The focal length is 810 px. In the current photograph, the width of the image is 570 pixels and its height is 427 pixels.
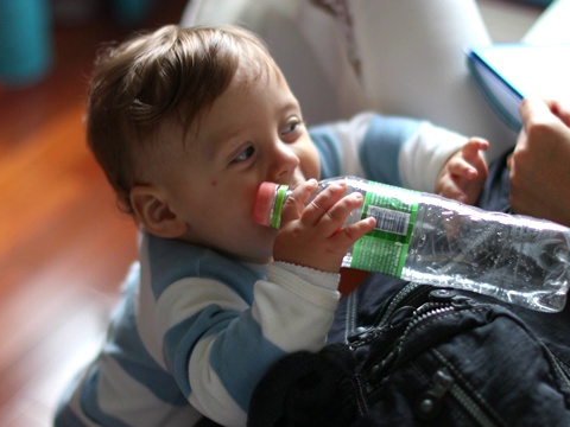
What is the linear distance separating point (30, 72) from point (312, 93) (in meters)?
1.12

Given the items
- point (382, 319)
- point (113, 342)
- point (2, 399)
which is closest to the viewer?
point (382, 319)

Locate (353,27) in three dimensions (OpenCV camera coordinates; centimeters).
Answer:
(9, -24, 104)

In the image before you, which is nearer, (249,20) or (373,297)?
(373,297)

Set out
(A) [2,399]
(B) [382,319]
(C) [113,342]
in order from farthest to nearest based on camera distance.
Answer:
(A) [2,399] > (C) [113,342] > (B) [382,319]

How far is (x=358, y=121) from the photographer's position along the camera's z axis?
1054mm

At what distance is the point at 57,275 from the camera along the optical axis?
5.13 ft

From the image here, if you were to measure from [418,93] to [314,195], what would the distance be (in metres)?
0.29

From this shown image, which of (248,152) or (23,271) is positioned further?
(23,271)

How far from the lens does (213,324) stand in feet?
2.56

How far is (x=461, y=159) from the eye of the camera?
35.3 inches

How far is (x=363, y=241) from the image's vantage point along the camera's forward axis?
2.51 feet

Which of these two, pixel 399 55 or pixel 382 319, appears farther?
pixel 399 55

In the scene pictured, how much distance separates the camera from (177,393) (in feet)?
2.97

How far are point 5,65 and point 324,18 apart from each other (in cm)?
117

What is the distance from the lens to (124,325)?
0.93m

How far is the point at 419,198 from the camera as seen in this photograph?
0.82m

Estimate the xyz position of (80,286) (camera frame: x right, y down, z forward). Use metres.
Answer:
(-0.39, 0.14, 1.55)

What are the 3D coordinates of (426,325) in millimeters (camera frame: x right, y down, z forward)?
(117, 93, 662)

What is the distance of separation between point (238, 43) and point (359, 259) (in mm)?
262

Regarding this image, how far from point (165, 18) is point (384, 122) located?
4.57ft

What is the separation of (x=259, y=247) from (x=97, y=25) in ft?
5.11

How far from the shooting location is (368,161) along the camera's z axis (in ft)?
3.44
